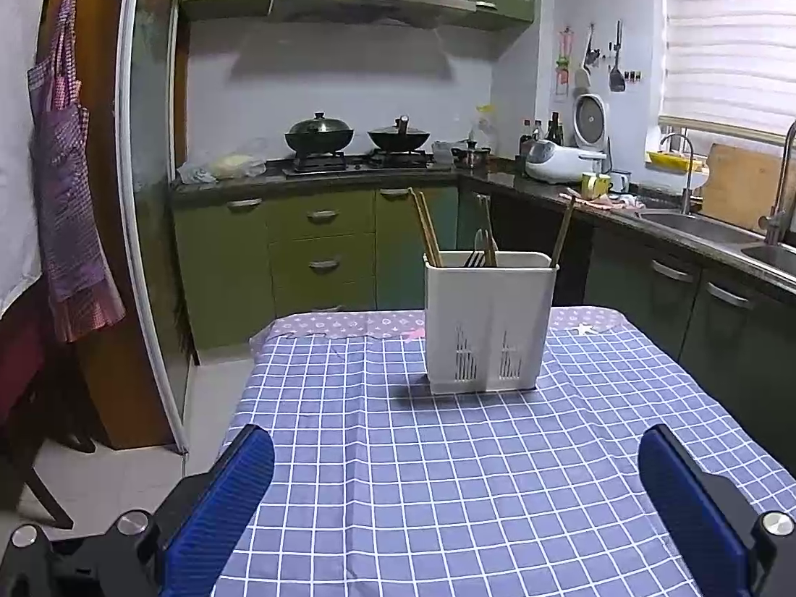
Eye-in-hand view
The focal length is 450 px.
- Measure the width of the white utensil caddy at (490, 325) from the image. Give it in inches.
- I'd say 5.5 in.
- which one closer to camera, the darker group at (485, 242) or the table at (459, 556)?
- The table is nearer the lens.
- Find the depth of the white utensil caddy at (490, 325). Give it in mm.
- The white utensil caddy at (490, 325) sits about 490 mm away.
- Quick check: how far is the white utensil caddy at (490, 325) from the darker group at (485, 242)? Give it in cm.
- Approximately 9.6 cm.
